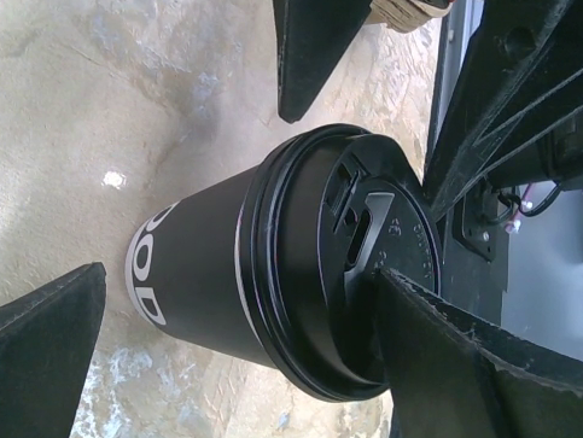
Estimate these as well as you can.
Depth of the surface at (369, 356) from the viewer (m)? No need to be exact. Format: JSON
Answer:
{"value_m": 0.14}
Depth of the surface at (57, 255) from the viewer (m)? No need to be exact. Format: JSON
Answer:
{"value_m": 0.19}
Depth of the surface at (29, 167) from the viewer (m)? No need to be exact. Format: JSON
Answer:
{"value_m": 0.19}
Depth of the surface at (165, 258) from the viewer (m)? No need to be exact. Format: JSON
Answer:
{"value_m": 0.18}
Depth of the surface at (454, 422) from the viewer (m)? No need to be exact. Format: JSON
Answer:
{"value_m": 0.09}
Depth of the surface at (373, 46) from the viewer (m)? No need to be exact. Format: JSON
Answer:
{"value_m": 0.39}
